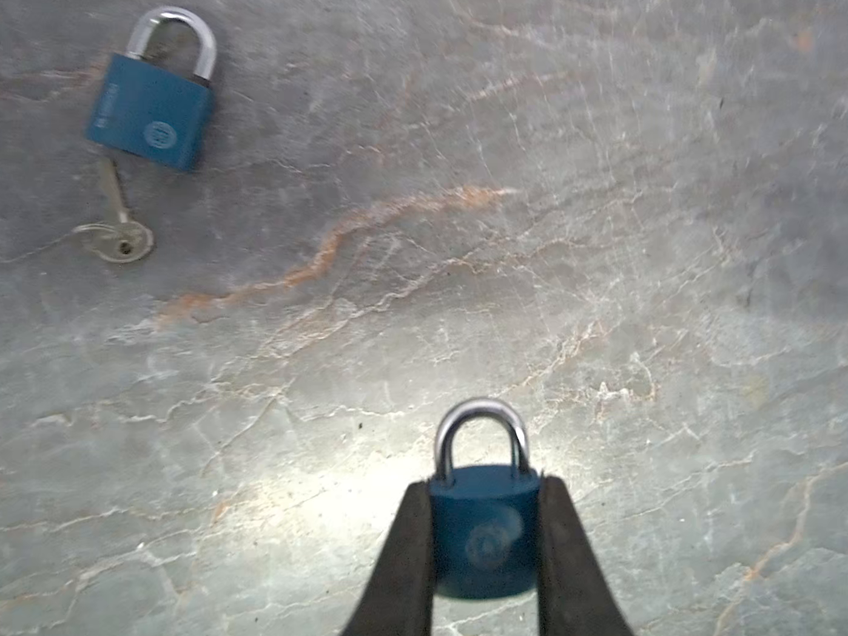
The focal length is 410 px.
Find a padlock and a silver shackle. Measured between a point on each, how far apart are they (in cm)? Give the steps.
Padlock: at (150, 111), depth ≈ 16.7 cm
Silver shackle: at (154, 17), depth ≈ 17.5 cm
Difference in the image plane ≈ 4.1 cm
Depth difference = 17.5 − 16.7 = 0.8 cm
Total distance = √(difference in the image plane² + depth difference²) = √(4.1² + 0.8²) = 4.2 cm
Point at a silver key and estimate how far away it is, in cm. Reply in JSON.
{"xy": [118, 240], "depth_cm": 17.4}
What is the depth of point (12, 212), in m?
0.168
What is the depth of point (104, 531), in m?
0.174
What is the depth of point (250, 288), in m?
0.188
